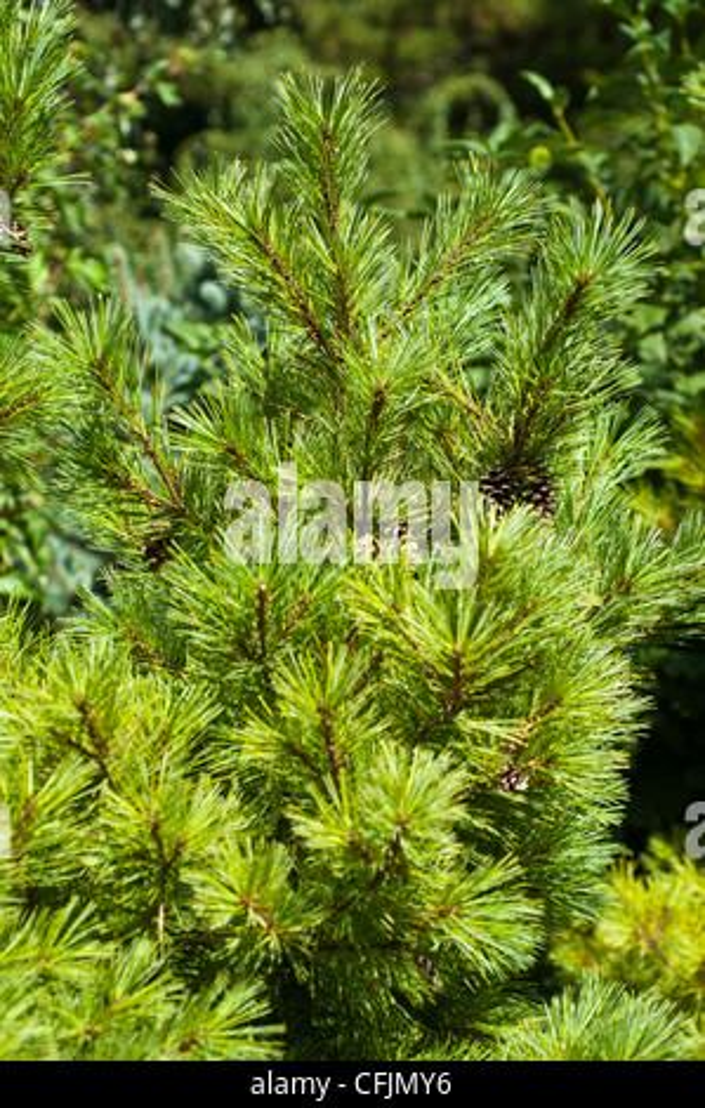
What distance separates the pine cone located at (519,489) from the camera in feet? Roughly is fine.
=> 4
Could you estimate how far the surface at (305,380) is from the camera in feet? Roughly is fine.
=> 4
Estimate the distance from the camera to the surface at (260,609). (in feet) Roughly is fine.
=> 4
Work out how far the surface at (369,317) is from the camera's viewpoint. (in feet) Roughly is fine.
=> 4
Checking: how far is the surface at (293,517) from my camera right now in feet? Roughly is fine.
=> 4
